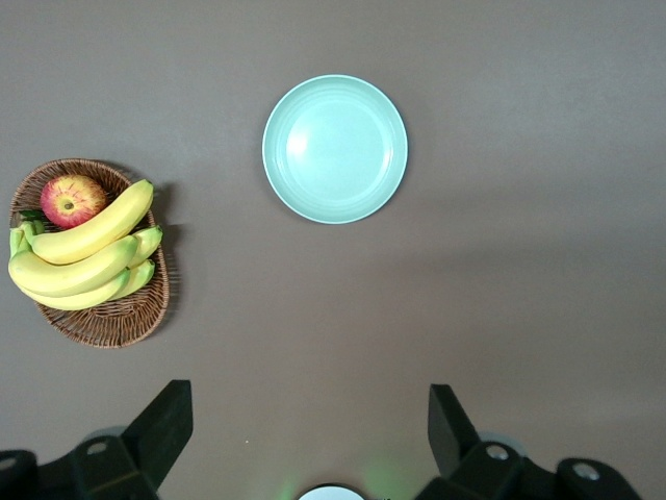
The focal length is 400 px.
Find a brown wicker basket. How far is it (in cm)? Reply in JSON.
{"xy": [103, 328], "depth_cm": 60.7}
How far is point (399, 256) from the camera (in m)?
0.610
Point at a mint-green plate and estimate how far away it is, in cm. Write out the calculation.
Pixel: (335, 149)
Edge pixels: (335, 75), (335, 224)
Size in the image = 224 - 75 = 149 px
Real size ~ 20.0 cm
Distance = focal length * real size / size in the image = 400 * 20.0 / 149 = 53.7 cm
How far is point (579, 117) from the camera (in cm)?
57.1
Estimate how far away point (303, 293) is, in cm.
62.1
